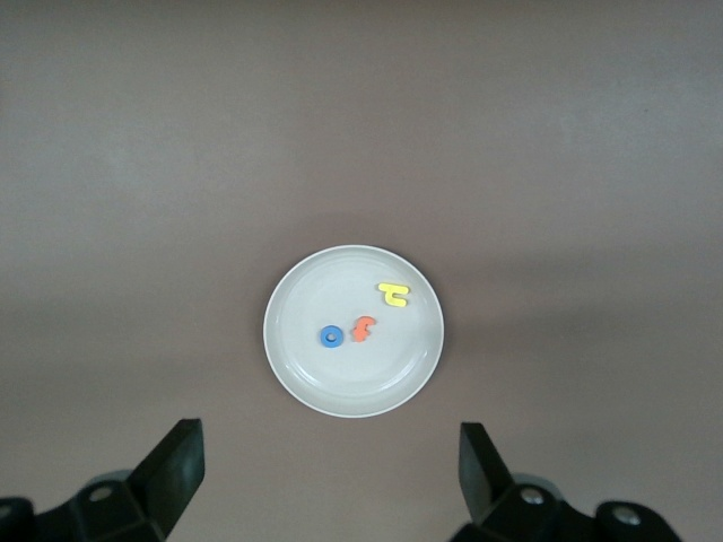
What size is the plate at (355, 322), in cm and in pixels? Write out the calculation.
Actual size ≈ 19.8 cm
Opposite edges: (263, 331), (443, 331)
Apparent size = 443 - 263 = 180 px
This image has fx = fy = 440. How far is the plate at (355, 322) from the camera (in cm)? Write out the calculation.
Depth = focal length * actual size / apparent size = 440 * 19.8 / 180 = 48.4 cm
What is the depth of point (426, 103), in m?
0.463
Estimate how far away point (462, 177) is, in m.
0.476
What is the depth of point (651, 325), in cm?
50.7
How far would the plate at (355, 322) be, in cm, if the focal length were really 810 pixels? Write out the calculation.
Depth = focal length * actual size / apparent size = 810 * 19.8 / 180 = 89.1 cm
